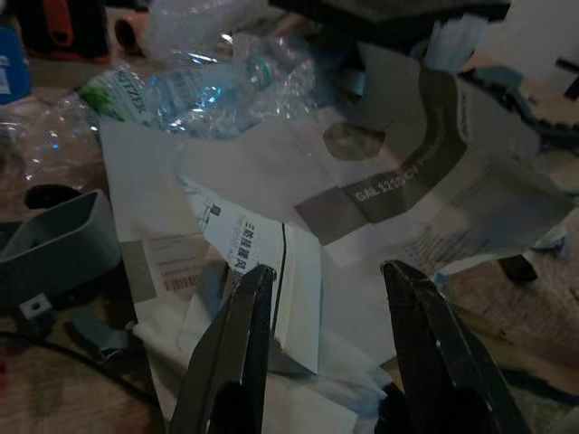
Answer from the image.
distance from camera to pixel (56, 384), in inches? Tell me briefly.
6.6 inches from the camera.
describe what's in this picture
Two black gripper fingers reach over a dim, cluttered surface with crumpled printed white packaging, clear crinkled plastic, a grey open container at left and a dark cable.
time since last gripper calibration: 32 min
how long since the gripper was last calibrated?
32 min
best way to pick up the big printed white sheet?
Pinch it gently by a raised edge and lift slowly, since it looks thin and other clutter is around it.
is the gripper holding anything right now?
No, the black fingers look open with nothing clamped between them.
